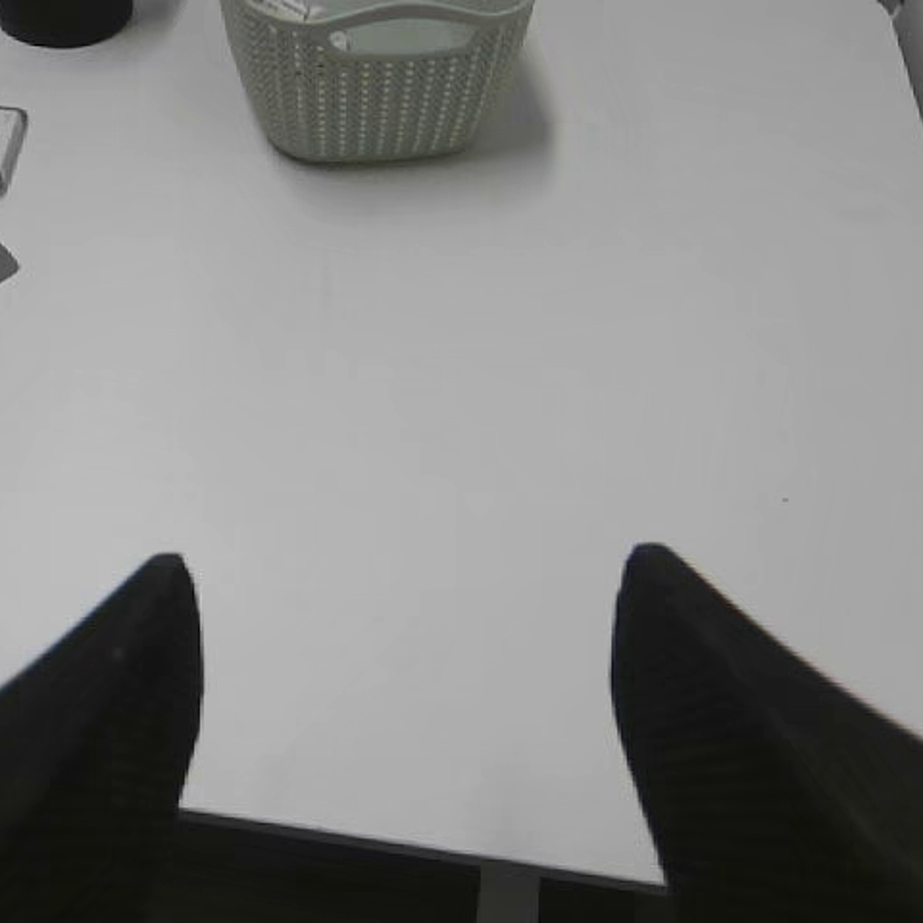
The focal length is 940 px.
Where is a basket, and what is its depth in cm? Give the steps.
Location: (352, 81)
Endpoints: (243, 81), (506, 81)
Size in the image = 506 - 243 = 263 px
Real size ~ 13.0 cm
Depth = focal length * real size / size in the image = 940 * 13.0 / 263 = 46.5 cm
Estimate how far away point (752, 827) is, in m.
0.08
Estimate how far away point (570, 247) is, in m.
0.47
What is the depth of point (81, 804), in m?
0.08
